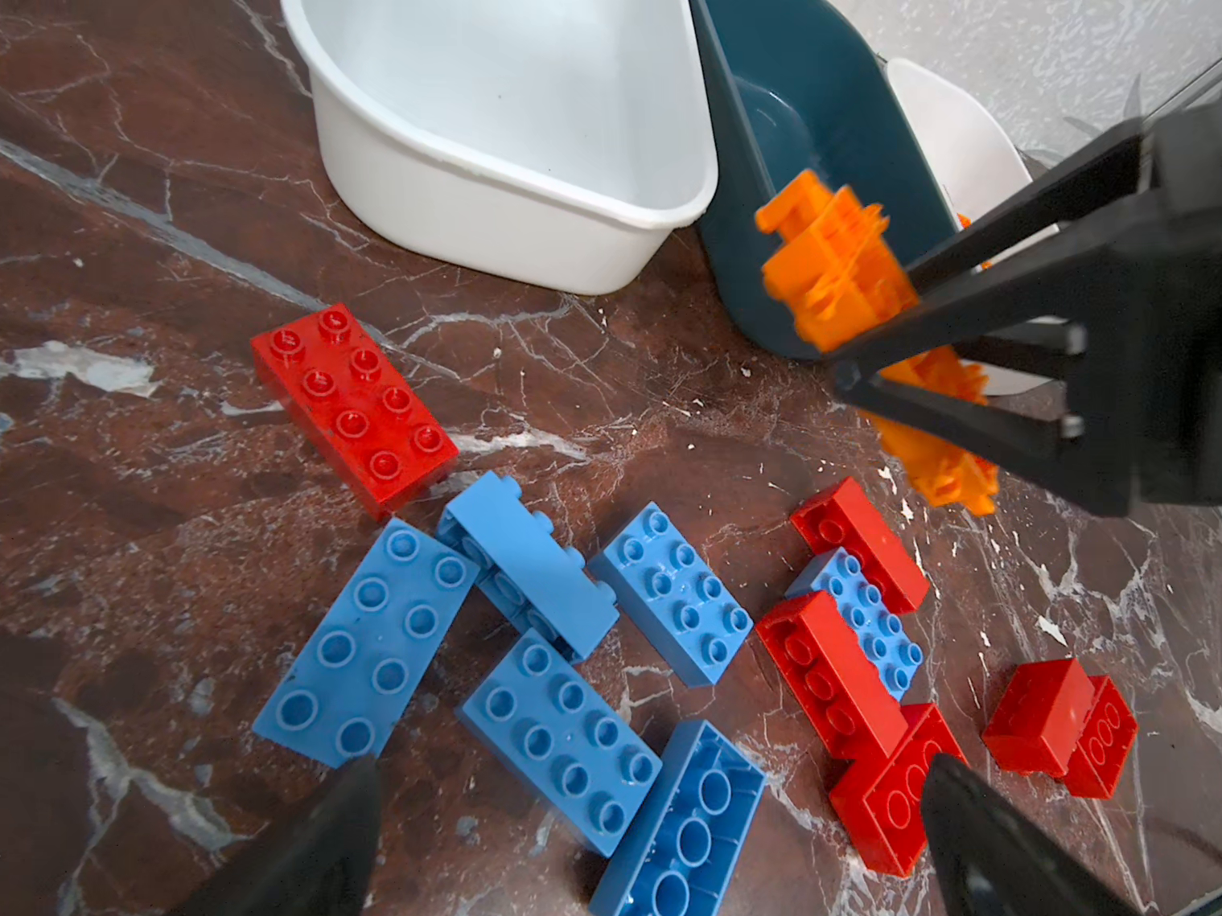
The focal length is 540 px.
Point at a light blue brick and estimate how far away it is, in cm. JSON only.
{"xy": [536, 715], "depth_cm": 17.2}
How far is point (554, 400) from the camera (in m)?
0.239
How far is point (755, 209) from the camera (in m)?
0.261
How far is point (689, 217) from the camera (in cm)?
22.1
